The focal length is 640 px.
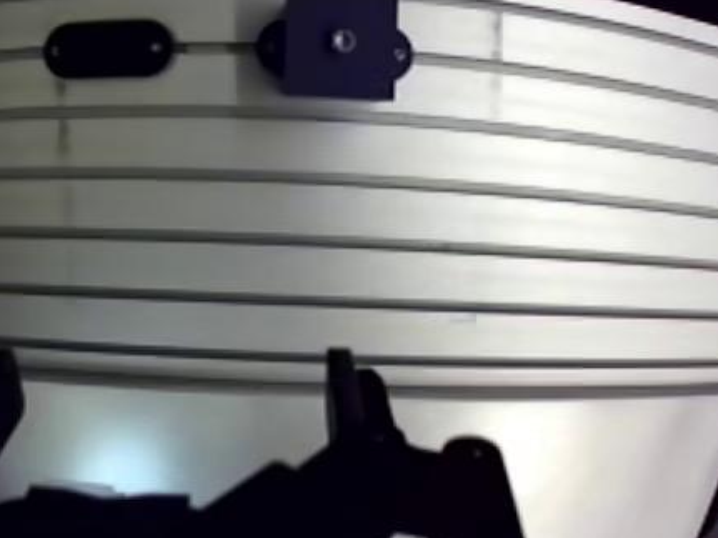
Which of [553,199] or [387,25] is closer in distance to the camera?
[387,25]

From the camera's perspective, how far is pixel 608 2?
0.482 metres

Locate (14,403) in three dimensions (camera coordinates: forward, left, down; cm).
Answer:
(15.2, 9.3, 3.7)

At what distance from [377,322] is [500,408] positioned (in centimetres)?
13.9

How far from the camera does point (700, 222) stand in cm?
54.0

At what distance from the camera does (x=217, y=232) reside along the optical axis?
0.503m

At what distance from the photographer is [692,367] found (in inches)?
22.83

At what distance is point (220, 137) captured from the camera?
480 millimetres

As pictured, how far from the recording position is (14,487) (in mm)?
527

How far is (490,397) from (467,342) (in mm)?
56

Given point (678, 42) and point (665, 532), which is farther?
point (665, 532)

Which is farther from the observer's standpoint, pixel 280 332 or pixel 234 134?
pixel 280 332

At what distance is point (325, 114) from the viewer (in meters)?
0.487

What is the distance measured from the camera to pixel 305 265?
0.513 m

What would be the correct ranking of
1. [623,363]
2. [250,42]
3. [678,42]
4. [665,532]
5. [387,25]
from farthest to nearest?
[665,532]
[623,363]
[678,42]
[250,42]
[387,25]

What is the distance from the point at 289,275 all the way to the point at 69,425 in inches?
9.51

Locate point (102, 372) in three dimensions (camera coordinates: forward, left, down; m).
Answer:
(0.517, 0.221, 0.089)

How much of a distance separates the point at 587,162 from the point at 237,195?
29.3 cm

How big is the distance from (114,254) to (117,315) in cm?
5.3

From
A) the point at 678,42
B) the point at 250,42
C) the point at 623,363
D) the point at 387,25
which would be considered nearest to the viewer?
the point at 387,25

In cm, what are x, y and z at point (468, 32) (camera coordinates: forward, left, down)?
(47.8, -9.0, -18.7)

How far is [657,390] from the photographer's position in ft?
1.892

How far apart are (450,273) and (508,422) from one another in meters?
0.150
